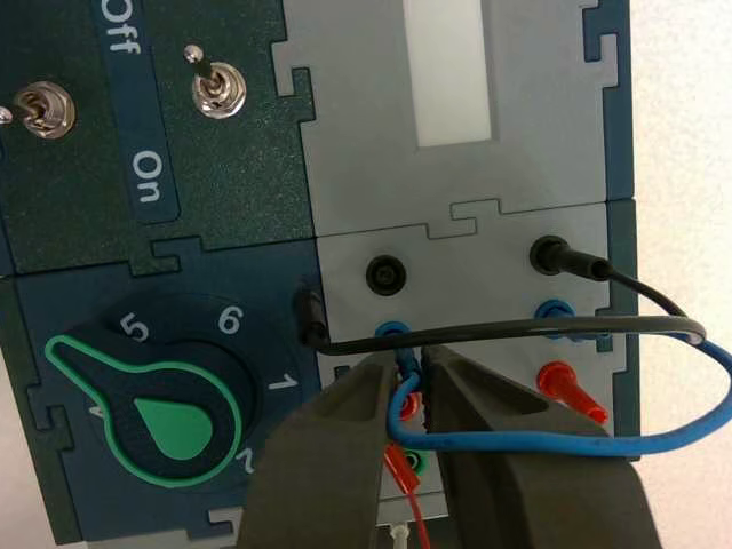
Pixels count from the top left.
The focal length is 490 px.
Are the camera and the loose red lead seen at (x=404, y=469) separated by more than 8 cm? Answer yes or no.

Yes.

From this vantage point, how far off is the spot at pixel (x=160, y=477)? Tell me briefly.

The depth is 15.2 cm.

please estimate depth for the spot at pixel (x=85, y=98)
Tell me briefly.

15.2 cm, roughly.

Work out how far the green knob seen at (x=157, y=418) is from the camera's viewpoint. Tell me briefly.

About 14.8 cm from the camera.

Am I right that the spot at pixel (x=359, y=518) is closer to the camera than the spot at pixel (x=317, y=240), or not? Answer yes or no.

Yes.

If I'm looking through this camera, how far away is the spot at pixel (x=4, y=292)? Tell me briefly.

Depth: 16.1 cm.

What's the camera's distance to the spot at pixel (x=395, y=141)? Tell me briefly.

Maybe 15.7 cm.

